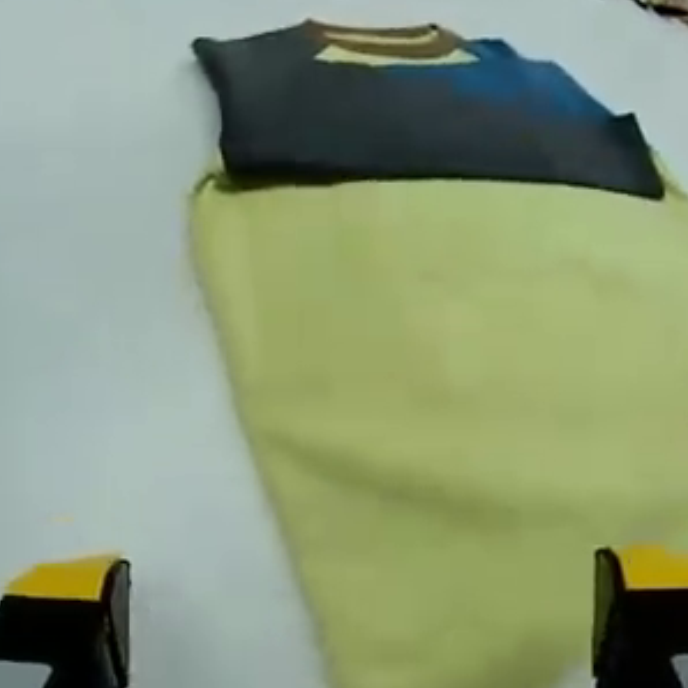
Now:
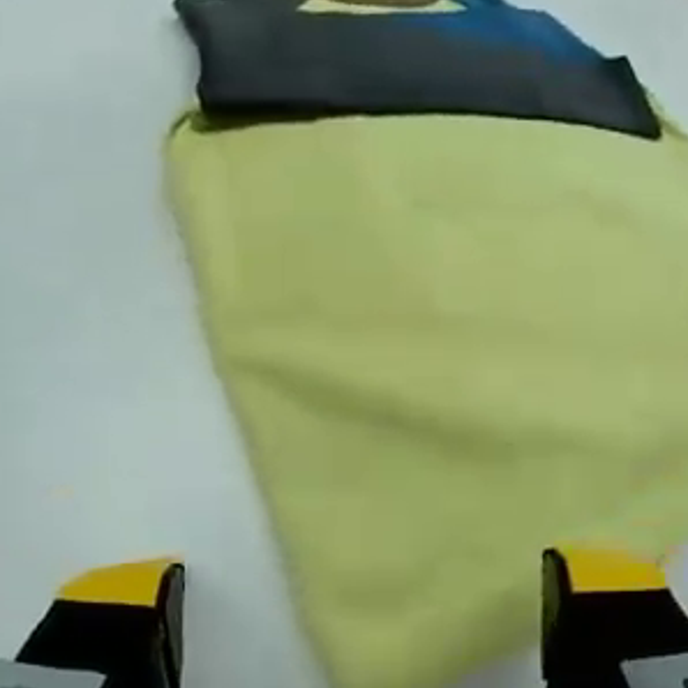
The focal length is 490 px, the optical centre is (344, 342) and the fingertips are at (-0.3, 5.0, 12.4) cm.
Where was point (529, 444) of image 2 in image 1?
[531, 510]
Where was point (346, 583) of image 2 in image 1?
[364, 640]
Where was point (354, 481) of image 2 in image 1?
[371, 548]
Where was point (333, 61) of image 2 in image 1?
[352, 120]
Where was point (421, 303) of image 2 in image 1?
[432, 376]
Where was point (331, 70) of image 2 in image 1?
[350, 130]
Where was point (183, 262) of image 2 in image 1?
[209, 329]
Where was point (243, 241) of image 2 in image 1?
[265, 309]
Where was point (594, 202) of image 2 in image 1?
[598, 271]
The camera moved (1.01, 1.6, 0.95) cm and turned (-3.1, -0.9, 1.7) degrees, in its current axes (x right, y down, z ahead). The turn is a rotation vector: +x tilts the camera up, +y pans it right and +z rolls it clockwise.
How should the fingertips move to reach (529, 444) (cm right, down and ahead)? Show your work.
Match in image 1: (531, 510)
Lens distortion: too large to triangulate
Depth by eye ≈ 14.9 cm
Right of the camera ≈ 6.0 cm
Down from the camera ≈ 3.3 cm
Offset = (right, down, depth) - fingertips = (6.0, 3.3, 14.9) - (-0.3, 5.0, 12.4) = (6.3, -1.7, 2.5) cm
Would the fingertips close on that exact spot? no
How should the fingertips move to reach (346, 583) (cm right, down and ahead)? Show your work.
Match in image 1: (364, 640)
Lens distortion: too large to triangulate
Depth by eye ≈ 12.3 cm
Right of the camera ≈ 0.1 cm
Down from the camera ≈ 6.6 cm
Offset = (right, down, depth) - fingertips = (0.1, 6.6, 12.3) - (-0.3, 5.0, 12.4) = (0.4, 1.6, -0.1) cm
Would the fingertips close on that exact spot? maybe
